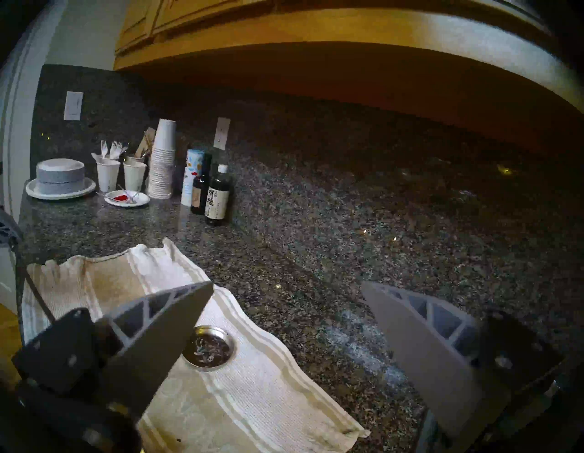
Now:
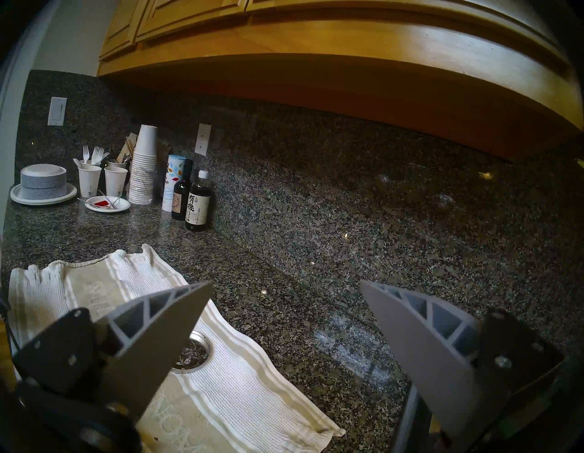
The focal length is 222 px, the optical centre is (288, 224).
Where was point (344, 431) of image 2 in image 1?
[369, 432]
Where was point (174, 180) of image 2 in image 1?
[193, 174]
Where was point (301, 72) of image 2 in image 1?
[329, 62]
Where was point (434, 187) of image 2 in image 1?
[464, 183]
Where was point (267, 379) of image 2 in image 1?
[291, 378]
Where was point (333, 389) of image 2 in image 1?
[357, 389]
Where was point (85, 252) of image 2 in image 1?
[105, 247]
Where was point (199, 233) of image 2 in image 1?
[218, 228]
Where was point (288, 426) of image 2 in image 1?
[313, 426]
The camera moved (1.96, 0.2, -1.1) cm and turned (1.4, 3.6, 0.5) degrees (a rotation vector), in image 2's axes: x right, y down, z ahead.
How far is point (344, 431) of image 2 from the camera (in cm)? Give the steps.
Same point in image 1: (369, 432)
Lens distortion: too large to triangulate
Depth: about 26.7 cm
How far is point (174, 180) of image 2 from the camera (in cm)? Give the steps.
Same point in image 1: (193, 174)
Lens distortion: small
Without the rotation = (193, 174) rotated by (-1.4, -3.6, -0.5) degrees = (176, 179)
Disparity in x = 176 - 174 = 2 px, too small to triangulate
Depth: about 79.4 cm
